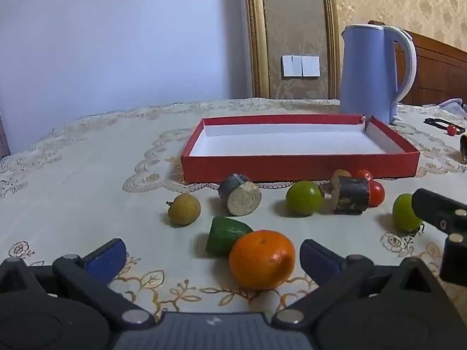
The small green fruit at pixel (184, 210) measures 3 centimeters across.
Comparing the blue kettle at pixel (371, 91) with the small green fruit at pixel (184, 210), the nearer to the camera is the small green fruit.
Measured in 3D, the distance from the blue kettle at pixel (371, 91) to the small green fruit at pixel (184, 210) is 51 centimeters.
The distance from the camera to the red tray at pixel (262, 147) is 40 centimeters.
